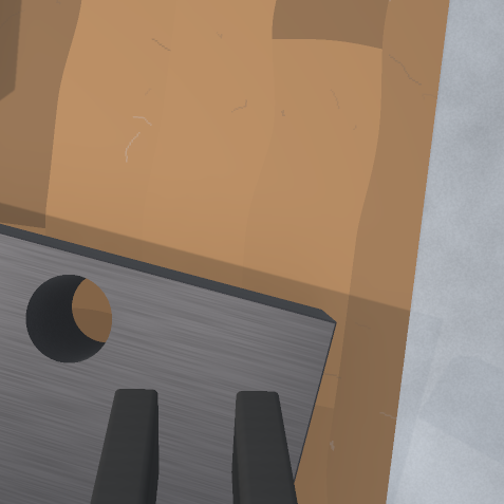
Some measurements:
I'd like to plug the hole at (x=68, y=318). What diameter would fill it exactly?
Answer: 1.0 inches.
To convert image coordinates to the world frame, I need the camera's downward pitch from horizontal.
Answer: 89 degrees.
